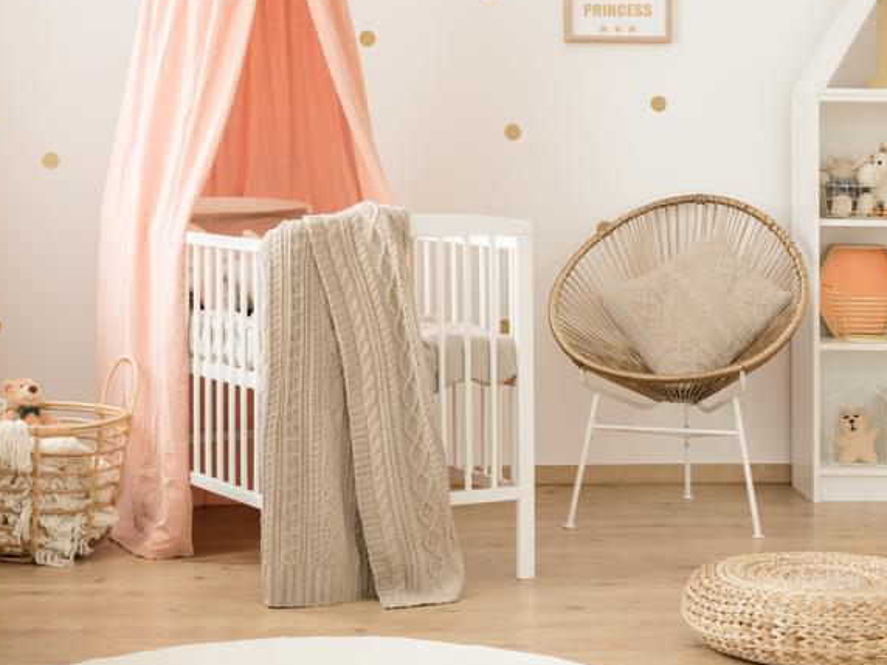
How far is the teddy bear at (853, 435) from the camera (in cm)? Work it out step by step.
Endpoints: (856, 407), (856, 462)
True size ≈ 15.9 cm
Size in the image = 462 − 407 = 55 px
Focal length ≈ 1280 px
Distance from the camera = focal length × true size / size in the image = 1280 × 15.9 / 55 = 370.0 cm
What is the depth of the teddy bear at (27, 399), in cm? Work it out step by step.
Endpoints: (4, 418), (56, 418)
True size ≈ 12.7 cm
Size in the image = 56 − 4 = 52 px
Distance from the camera = focal length × true size / size in the image = 1280 × 12.7 / 52 = 312.6 cm
